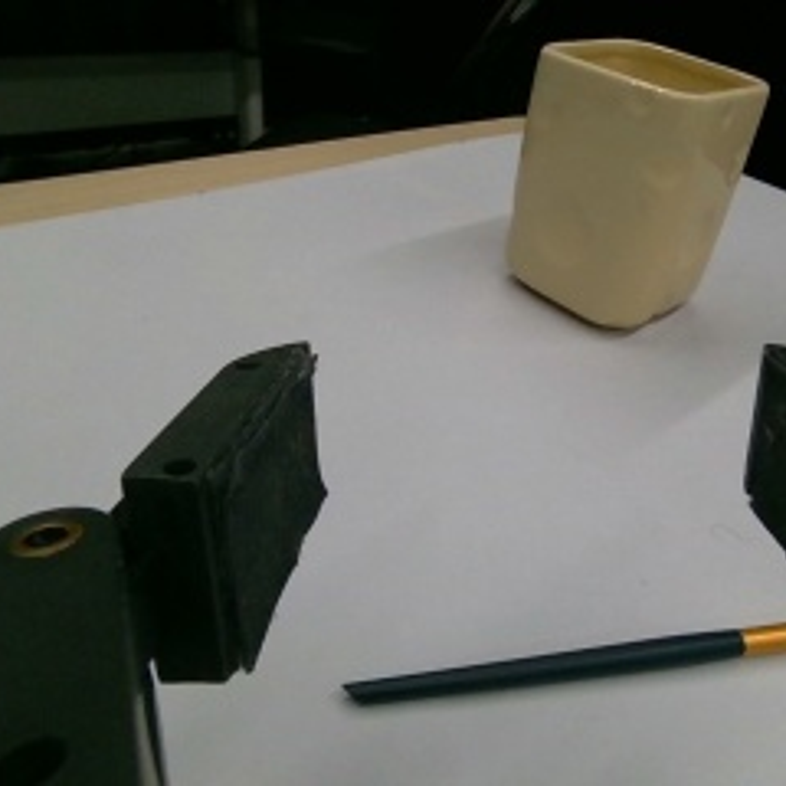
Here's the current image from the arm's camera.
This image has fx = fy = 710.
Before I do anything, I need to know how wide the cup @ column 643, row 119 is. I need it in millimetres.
97
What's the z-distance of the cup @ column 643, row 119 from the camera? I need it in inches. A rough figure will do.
11
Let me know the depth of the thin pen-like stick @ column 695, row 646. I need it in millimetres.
191
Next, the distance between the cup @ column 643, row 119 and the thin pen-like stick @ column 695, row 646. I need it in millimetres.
193
